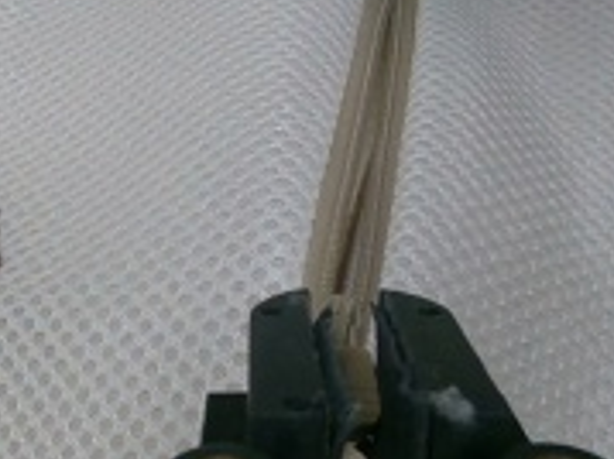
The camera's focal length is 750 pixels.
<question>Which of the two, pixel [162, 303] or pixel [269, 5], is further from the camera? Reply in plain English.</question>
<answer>That's pixel [269, 5].</answer>
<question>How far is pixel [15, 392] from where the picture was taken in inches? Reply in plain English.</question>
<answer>That's 5.7 in.</answer>
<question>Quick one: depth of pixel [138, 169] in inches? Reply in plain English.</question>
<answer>That's 7.1 in.</answer>
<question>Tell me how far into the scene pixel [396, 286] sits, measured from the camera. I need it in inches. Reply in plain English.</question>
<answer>Its depth is about 6.2 in.</answer>
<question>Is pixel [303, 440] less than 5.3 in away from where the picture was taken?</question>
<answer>Yes.</answer>
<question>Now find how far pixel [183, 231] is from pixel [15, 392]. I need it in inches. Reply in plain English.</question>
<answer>That's roughly 2.0 in.</answer>
